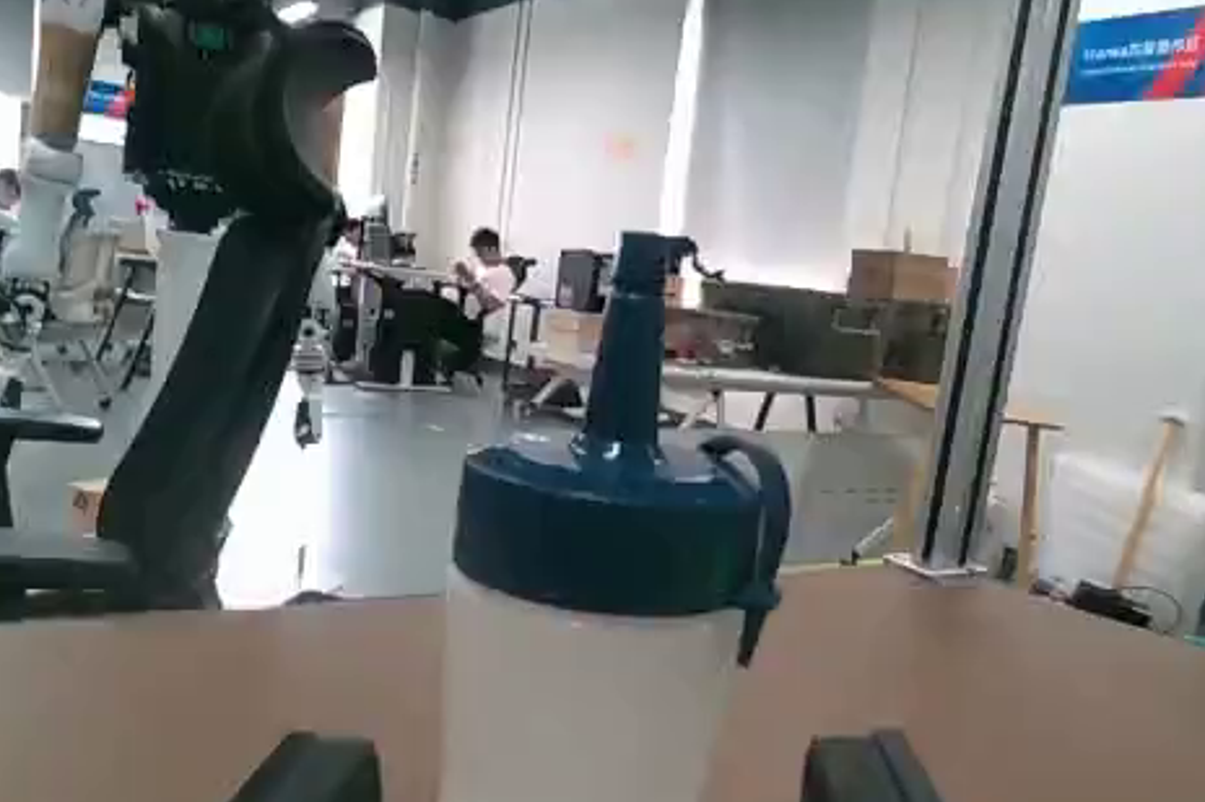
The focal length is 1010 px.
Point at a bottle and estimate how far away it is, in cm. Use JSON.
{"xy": [611, 590], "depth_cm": 15.4}
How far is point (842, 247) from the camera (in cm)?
510.1
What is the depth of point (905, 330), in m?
2.970
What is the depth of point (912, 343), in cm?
298.6
